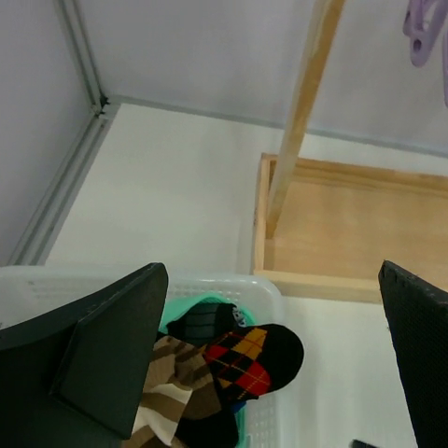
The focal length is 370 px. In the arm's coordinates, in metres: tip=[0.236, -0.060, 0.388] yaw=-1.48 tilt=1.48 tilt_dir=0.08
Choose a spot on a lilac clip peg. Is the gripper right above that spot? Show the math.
Lilac clip peg: at (423, 36)
Where the gripper would land: (229, 398)
Offset right in the image ≈ 0.132 m
Offset up in the image ≈ 0.240 m
Image right, in the arm's axes = (cos(yaw), sin(yaw)) = (cos(-1.48), sin(-1.48)) = (0.091, -0.996)
Image up, in the arm's axes = (-sin(yaw), cos(yaw)) = (0.996, 0.091)
Move = offset right · image right + offset up · image up = 0.132 · (0.091, -0.996) + 0.240 · (0.996, 0.091) = (0.251, -0.110) m
Target = tip + move = (0.236, -0.060) + (0.251, -0.110) = (0.487, -0.170) m
Length of the move = √(0.251² + (-0.110)²) = 0.274 m
Lined up (within 0.02 m)? 0.274 ≥ 0.02, so no
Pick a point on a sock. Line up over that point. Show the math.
Sock: at (253, 361)
Where the gripper would land: (229, 398)
Offset right in the image ≈ 0.022 m
Offset up in the image ≈ 0.034 m
Image right, in the arm's axes = (cos(yaw), sin(yaw)) = (cos(-1.48), sin(-1.48)) = (0.091, -0.996)
Image up, in the arm's axes = (-sin(yaw), cos(yaw)) = (0.996, 0.091)
Move = offset right · image right + offset up · image up = 0.022 · (0.091, -0.996) + 0.034 · (0.996, 0.091) = (0.036, -0.019) m
Target = tip + move = (0.236, -0.060) + (0.036, -0.019) = (0.272, -0.079) m
Length of the move = √(0.036² + (-0.019)²) = 0.041 m
Lined up to begin with (within 0.02 m)? 0.041 ≥ 0.02, so no
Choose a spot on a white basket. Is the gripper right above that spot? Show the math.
White basket: at (12, 294)
Where the gripper would land: (229, 398)
Offset right in the image ≈ -0.248 m
Offset up in the image ≈ 0.092 m
Image right, in the arm's axes = (cos(yaw), sin(yaw)) = (cos(-1.48), sin(-1.48)) = (0.091, -0.996)
Image up, in the arm's axes = (-sin(yaw), cos(yaw)) = (0.996, 0.091)
Move = offset right · image right + offset up · image up = -0.248 · (0.091, -0.996) + 0.092 · (0.996, 0.091) = (0.069, 0.255) m
Target = tip + move = (0.236, -0.060) + (0.069, 0.255) = (0.305, 0.195) m
Length of the move = √(0.069² + 0.255²) = 0.264 m
Lined up (within 0.02 m)? 0.264 ≥ 0.02, so no
